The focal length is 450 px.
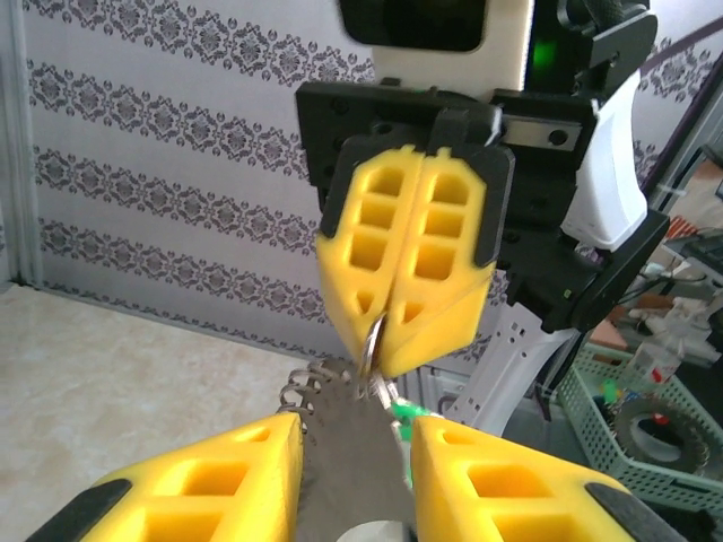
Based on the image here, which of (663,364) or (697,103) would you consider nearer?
(697,103)

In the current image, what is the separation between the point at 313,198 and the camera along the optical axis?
29.38 inches

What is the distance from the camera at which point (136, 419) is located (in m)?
0.61

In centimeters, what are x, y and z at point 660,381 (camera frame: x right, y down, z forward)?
(57.5, 20.0, 82.5)

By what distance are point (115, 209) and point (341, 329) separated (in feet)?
2.57

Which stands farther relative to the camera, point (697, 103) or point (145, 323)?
point (145, 323)

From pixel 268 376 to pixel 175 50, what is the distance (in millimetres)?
529

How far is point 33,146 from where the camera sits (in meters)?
0.74

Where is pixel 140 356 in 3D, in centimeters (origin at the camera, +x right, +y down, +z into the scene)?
(-34.5, 13.2, 71.4)

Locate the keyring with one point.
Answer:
(371, 348)

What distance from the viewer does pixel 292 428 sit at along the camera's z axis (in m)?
0.08

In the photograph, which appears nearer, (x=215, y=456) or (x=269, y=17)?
(x=215, y=456)

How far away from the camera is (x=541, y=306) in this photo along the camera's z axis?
0.43 m

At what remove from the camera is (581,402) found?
80.8 cm

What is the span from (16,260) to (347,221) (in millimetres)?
919

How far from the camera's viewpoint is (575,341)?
806 millimetres

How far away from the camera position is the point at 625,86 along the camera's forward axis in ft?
0.85

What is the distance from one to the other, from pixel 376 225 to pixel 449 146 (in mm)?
33
